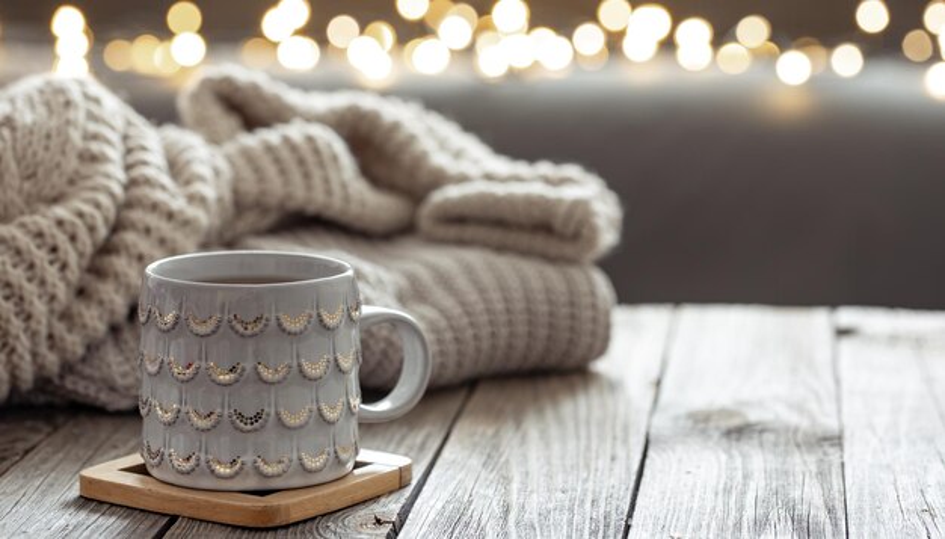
- Test: the mug handle at (408,370) width greater than 0.02 meters? Yes or no?
= Yes
- Next, the distance between the wooden coaster at (242,505) and the mug handle at (408,370). I need it in metres. Leave out the unit.
= 0.119
- Confirm or deny: the ceramic mug at (258,369) is wider than 0.2 meters. Yes or no?
= No
- how long the mug rim at (248,252) in real life
I need it in metres. Leave out the unit.
= 0.084
- Roughly how long would you say the wooden coaster at (242,505) is? I need it in metres. Leave out the unit.
= 0.130
- What's the camera's distance to the ceramic mug at (258,369)? I need it in metres. Leave out the unit.
= 0.858
